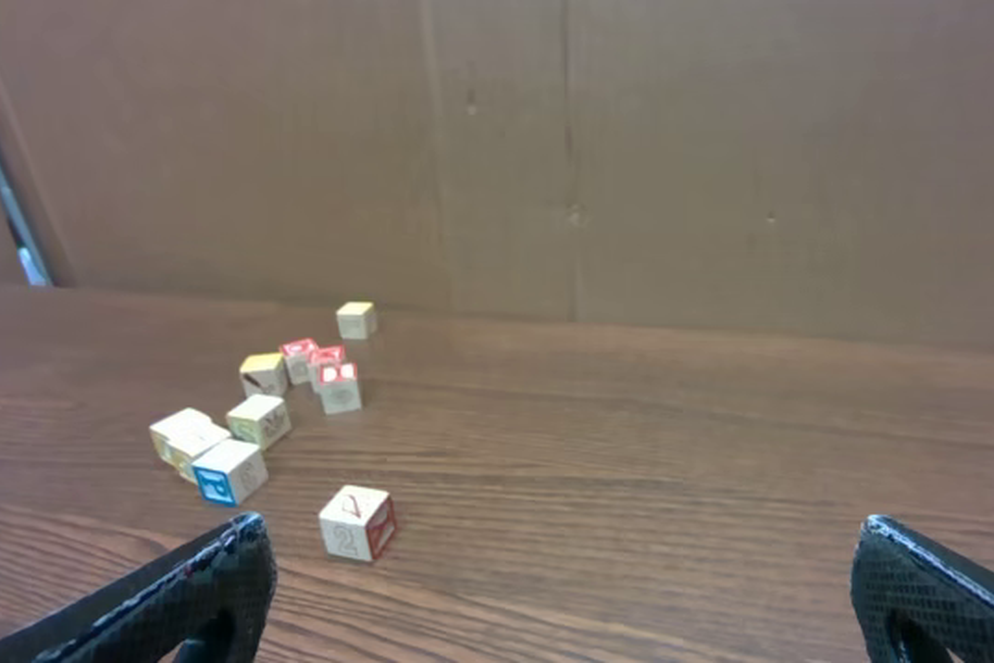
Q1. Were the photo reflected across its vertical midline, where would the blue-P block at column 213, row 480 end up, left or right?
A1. right

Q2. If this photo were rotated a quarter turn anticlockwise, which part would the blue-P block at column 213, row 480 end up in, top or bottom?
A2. bottom

